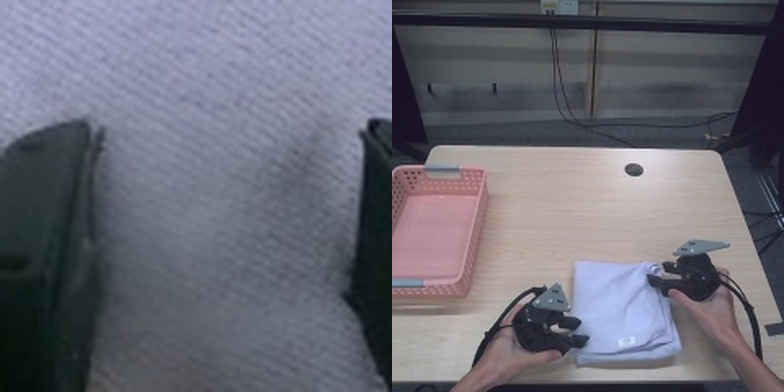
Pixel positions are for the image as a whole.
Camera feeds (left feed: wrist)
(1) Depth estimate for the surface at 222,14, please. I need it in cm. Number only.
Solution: 12.2
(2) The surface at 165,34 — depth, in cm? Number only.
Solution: 11.7
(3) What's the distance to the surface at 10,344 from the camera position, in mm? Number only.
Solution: 72
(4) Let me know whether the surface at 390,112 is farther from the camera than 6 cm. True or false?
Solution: True
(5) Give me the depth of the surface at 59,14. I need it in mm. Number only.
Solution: 112
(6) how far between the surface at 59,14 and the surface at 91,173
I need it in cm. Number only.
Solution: 2.5
